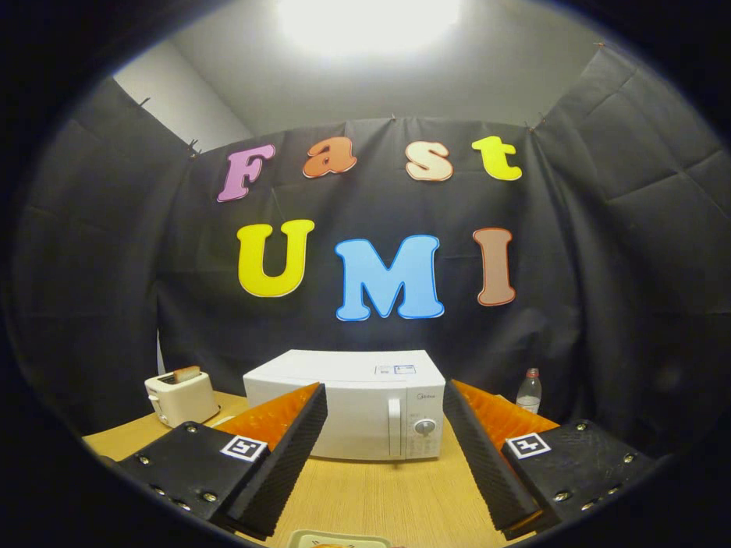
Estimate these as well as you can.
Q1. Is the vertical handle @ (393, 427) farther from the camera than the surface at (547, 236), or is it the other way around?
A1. The surface at (547, 236).

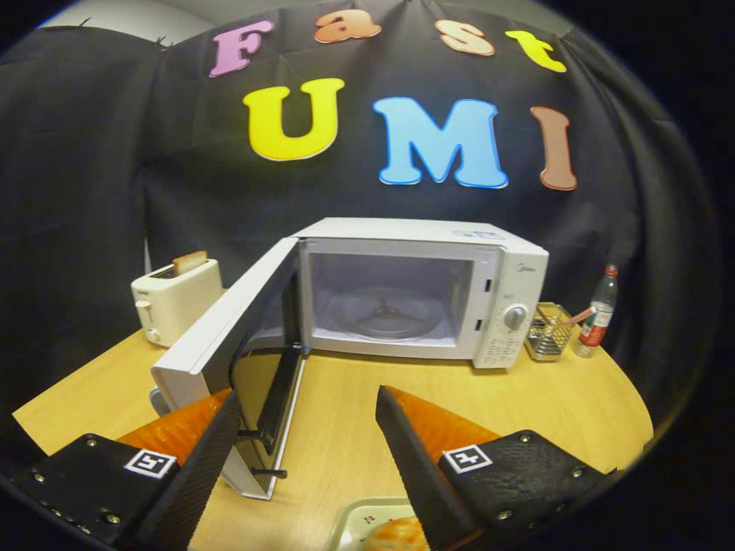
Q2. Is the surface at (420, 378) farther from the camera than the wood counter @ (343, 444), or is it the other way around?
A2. The surface at (420, 378).

